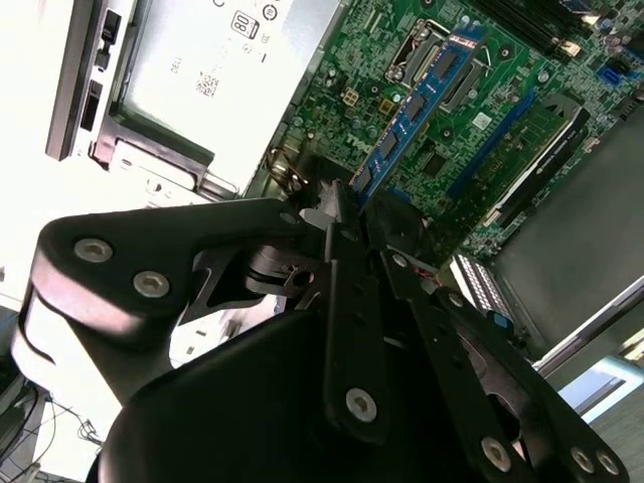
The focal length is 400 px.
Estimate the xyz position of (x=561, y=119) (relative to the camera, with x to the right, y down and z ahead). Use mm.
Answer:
(167, -82, 273)

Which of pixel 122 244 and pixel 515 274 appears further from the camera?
pixel 515 274

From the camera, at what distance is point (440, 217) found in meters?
0.370

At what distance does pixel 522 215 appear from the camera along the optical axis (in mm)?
384

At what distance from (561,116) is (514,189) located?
2.33 inches

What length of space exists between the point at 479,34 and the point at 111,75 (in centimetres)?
16.4

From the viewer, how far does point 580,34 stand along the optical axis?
29.2cm

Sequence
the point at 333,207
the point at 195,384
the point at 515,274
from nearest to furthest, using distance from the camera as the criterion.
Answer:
the point at 195,384, the point at 333,207, the point at 515,274

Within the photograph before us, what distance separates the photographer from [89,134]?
0.205 m

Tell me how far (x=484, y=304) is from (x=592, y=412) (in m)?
0.354

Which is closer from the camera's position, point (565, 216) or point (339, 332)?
point (339, 332)

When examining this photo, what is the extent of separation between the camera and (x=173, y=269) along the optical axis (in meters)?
0.079

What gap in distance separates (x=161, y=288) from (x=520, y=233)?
38.6 cm

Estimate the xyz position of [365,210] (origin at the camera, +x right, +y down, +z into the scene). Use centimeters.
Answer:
(1.7, -1.0, 15.0)

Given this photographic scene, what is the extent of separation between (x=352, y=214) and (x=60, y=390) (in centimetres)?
9.6

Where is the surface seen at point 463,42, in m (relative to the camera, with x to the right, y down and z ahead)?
(0.050, -0.069, 0.140)

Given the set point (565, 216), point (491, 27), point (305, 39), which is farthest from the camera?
point (565, 216)

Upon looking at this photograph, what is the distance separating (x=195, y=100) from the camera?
0.203m

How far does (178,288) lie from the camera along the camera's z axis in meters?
0.076

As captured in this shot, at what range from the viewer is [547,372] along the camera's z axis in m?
0.279

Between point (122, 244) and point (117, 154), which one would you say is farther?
point (117, 154)

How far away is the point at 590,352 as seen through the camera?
10.59 inches

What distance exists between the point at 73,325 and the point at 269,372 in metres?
0.036
